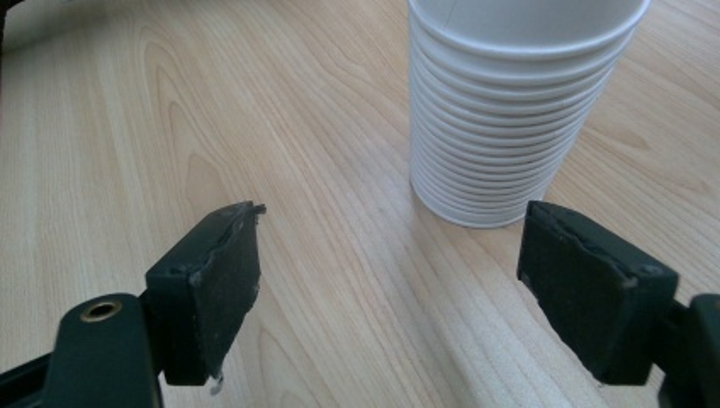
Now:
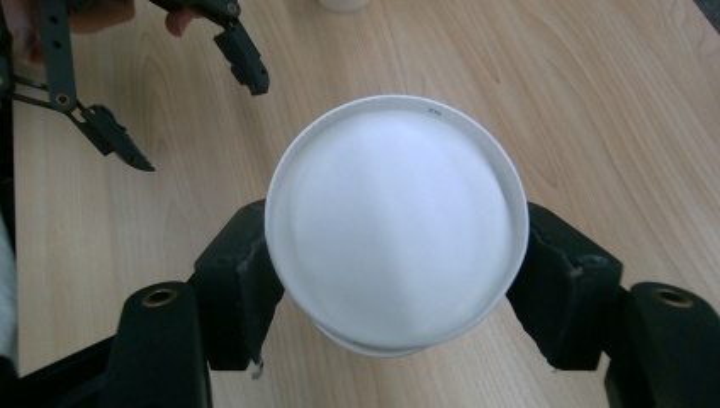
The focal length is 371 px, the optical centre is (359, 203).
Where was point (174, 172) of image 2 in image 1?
[190, 126]
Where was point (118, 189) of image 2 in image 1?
[125, 156]
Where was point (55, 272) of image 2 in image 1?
[47, 259]
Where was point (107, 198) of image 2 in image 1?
[113, 167]
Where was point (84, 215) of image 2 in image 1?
[84, 190]
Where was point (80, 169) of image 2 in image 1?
[79, 148]
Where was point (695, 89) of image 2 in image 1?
out of view
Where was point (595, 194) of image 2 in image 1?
[673, 38]
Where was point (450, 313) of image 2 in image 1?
moved
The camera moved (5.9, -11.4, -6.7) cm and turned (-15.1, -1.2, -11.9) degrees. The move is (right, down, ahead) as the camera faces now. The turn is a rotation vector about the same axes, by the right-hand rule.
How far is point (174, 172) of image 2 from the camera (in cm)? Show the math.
In image 1: (190, 126)
Lens distortion: small
Corrected for the turn = (190, 126) rotated by (15.1, 1.2, 11.9) degrees = (213, -20)
Parallax in y = -20 - 172 = -192 px
Pixels from centre = -20 - 203 = -223 px
Depth = (focal length × move down - pixels from centre × move ahead) / parallax = (371 × (-11.4) - (-223) × (-6.7)) / (-192) = (-4229.4 - 1494.1) / (-192) = -5723.5 / (-192) = 29.8 cm
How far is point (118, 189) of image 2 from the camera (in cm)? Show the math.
In image 1: (125, 156)
Lens distortion: small
Corrected for the turn = (125, 156) rotated by (15.1, 1.2, 11.9) degrees = (142, 1)
Parallax in y = 1 - 189 = -188 px
Pixels from centre = 1 - 203 = -202 px
Depth = (focal length × move down - pixels from centre × move ahead) / parallax = (371 × (-11.4) - (-202) × (-6.7)) / (-188) = (-4229.4 - 1353.4) / (-188) = -5582.8 / (-188) = 29.7 cm
